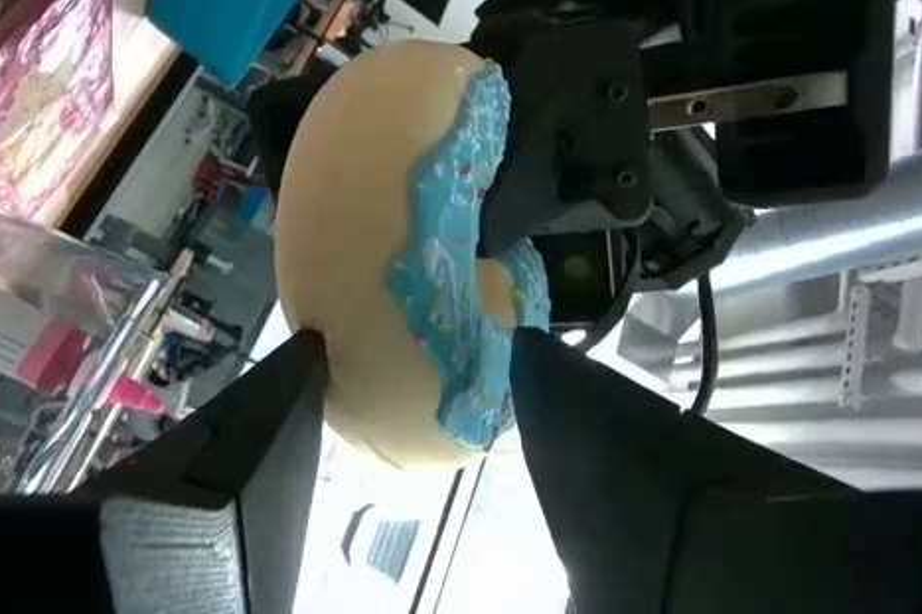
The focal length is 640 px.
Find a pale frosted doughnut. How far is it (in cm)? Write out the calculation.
Location: (385, 285)
Opposite edges: (365, 54), (449, 464)
Span in pixels = √((449 - 365)² + (464 - 54)²) = 419 px
Actual span ≈ 7.5 cm
Depth = focal length × actual span / span in pixels = 640 × 7.5 / 419 = 11.5 cm
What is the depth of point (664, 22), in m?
0.269
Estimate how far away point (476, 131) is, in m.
0.115
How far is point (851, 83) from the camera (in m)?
0.162
